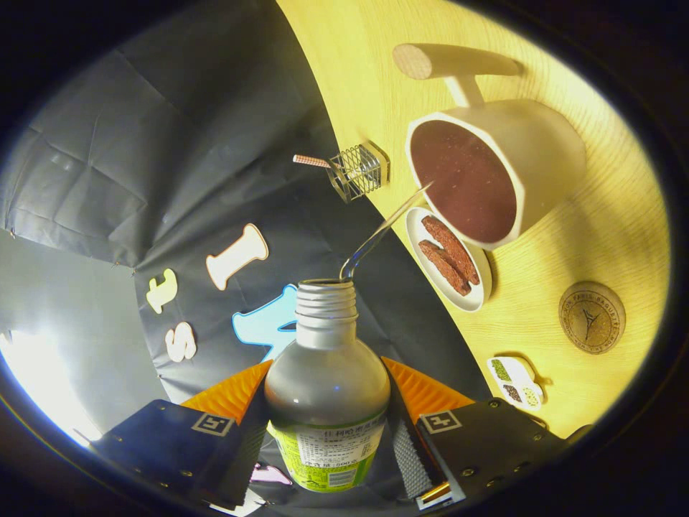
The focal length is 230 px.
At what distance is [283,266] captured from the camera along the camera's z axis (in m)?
0.700

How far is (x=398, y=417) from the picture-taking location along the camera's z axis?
0.080m

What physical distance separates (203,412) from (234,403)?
18mm

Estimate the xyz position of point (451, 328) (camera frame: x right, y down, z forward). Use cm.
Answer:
(28.0, 20.3, 53.9)

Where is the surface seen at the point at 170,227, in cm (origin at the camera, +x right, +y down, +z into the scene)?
(-79.9, -17.3, 86.6)

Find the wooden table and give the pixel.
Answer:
(580,245)

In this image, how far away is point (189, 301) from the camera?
2.537ft

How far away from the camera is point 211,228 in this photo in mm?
849

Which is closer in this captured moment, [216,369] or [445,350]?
[445,350]

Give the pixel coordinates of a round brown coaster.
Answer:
(591,317)

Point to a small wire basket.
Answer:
[357, 170]

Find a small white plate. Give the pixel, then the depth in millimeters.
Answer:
[483,283], 251 millimeters

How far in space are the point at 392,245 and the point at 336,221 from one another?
188 millimetres

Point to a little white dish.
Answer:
(517, 380)

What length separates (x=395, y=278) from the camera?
0.611 metres

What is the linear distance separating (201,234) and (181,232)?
0.133 meters

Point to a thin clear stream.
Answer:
(380, 231)

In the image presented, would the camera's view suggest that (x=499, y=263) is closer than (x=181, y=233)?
Yes

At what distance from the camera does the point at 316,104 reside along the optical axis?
62.8cm

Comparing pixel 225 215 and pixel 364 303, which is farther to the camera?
pixel 225 215

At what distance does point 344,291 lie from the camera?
0.341 feet

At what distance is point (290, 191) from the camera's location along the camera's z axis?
31.22 inches

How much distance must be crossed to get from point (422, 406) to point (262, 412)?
0.250 ft
